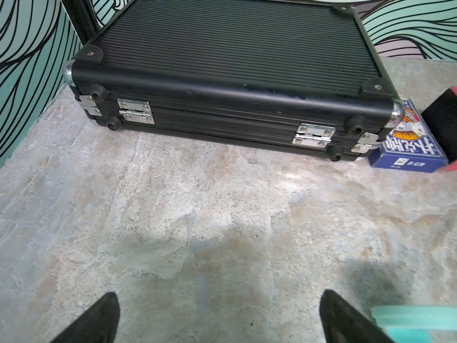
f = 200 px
To face the teal hourglass located at [419, 323] head-on, the arm should shift in its camera frame down.
In my own camera frame, to point at the black case located at [230, 72] I have to go up.
Moving straight along its axis, the tool tip reaches the level of the black case located at [230, 72] after 14.2 centimeters.
The off-center distance of the black case located at [230, 72] from the gripper centerline is 1.1 centimeters to the right.
The left-right offset of the teal hourglass located at [419, 323] with respect to the end effector is 10.7 centimeters to the right.
